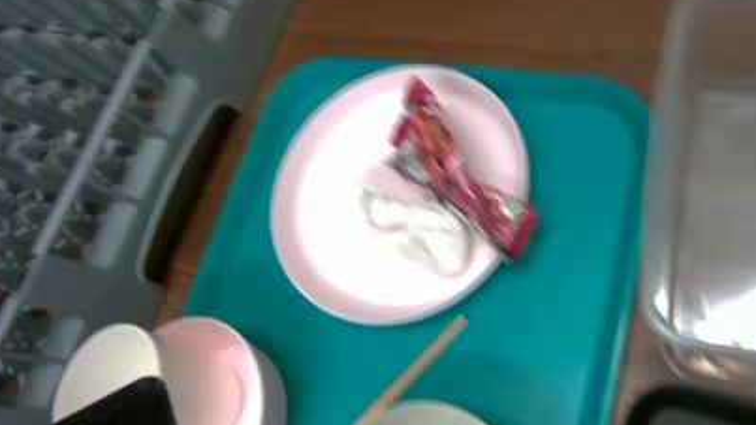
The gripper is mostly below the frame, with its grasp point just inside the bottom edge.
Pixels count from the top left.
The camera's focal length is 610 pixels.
Operator: camera to the wooden chopstick at (433, 352) distance pls
Answer in metres.
Robot: 0.378
Operator: Lateral offset direction of the smooth white plate at (348, 267) relative to the TCP: left or right?
Robot: left
Operator: Give me the side offset to the teal tray at (529, 369), measured from the fingertips. Answer in metres. Positive means left.
Robot: -0.038
Operator: Exercise: find the lateral displacement from the fingertips to the wooden chopstick at (433, 352). Answer in metres. Positive means left.
Robot: +0.020
Operator: Given the gripper's current pointing direction, how far ahead of the fingertips is the teal tray at (529, 369) (metres)?
Robot: 0.213
